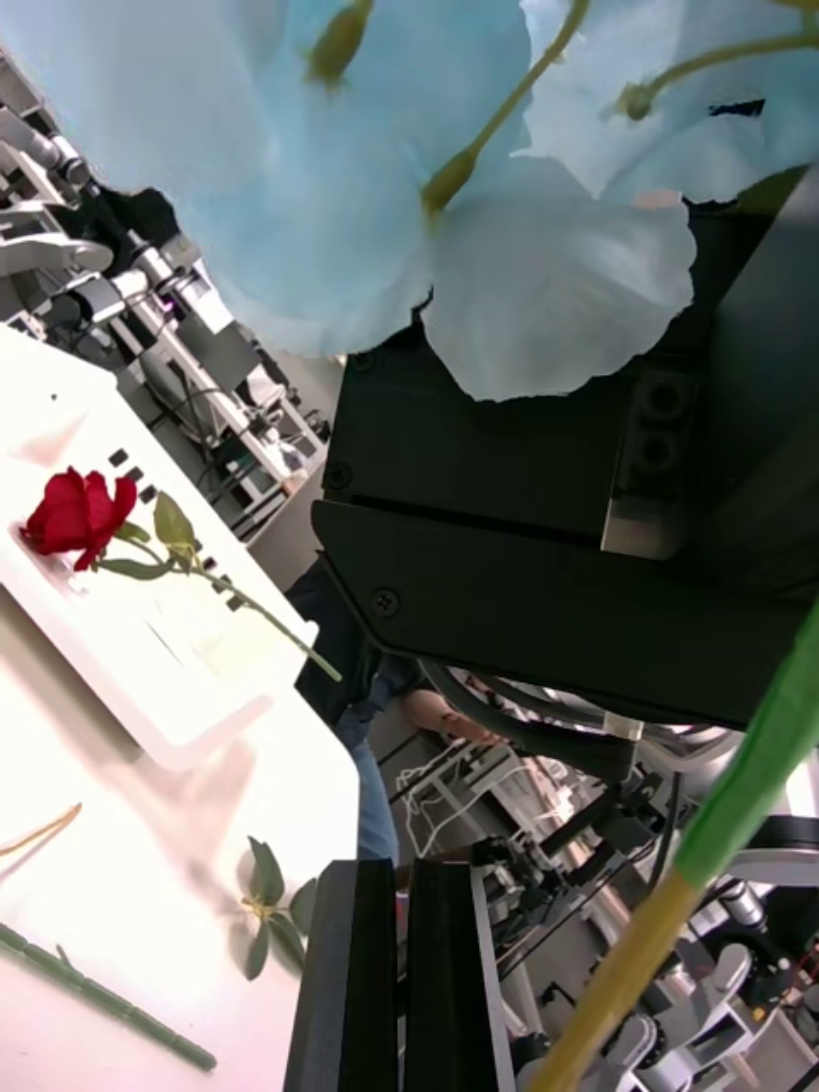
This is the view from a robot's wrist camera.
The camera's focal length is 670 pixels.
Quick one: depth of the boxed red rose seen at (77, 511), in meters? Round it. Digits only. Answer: 0.55
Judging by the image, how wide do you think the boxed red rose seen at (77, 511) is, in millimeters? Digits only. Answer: 63
